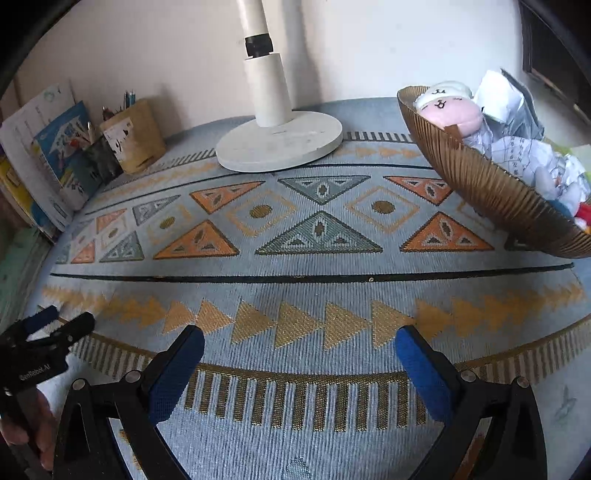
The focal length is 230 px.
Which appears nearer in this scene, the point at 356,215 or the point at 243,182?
the point at 356,215

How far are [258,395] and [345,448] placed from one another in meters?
0.052

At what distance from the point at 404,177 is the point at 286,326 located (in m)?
0.168

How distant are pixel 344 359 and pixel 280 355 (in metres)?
0.033

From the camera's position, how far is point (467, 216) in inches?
5.89

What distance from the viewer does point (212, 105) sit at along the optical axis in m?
0.294

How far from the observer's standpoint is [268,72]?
195mm

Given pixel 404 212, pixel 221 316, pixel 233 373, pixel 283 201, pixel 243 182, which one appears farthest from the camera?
pixel 243 182

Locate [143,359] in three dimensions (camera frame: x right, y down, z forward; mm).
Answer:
(-104, 67, 116)

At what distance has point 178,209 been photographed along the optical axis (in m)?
0.204

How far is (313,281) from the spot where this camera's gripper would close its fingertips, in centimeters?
2.5

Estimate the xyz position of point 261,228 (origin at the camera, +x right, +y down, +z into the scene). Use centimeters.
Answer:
(-2.7, -2.3, 16.9)

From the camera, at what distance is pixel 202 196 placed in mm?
208

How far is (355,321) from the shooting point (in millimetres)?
118

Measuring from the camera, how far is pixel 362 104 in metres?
0.276

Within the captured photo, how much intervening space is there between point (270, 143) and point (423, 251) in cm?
18.8

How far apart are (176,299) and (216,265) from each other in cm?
3.8

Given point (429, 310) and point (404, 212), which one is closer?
point (429, 310)

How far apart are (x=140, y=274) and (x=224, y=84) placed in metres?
0.305

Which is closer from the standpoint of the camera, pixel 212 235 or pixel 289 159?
pixel 212 235

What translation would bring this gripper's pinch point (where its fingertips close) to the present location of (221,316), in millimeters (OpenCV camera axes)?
(-48, -2, 0)

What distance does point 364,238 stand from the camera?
15.0 cm

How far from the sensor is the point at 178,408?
97 mm

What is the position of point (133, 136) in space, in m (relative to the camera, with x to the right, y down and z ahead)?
(-0.258, -0.194, 0.249)

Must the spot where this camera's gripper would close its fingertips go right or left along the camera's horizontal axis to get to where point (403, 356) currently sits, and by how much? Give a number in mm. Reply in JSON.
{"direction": "right", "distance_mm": 50}

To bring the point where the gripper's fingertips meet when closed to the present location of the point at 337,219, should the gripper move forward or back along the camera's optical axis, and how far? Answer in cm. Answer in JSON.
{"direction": "forward", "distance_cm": 3.4}

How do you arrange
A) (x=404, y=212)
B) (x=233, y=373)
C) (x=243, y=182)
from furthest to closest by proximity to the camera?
1. (x=243, y=182)
2. (x=404, y=212)
3. (x=233, y=373)
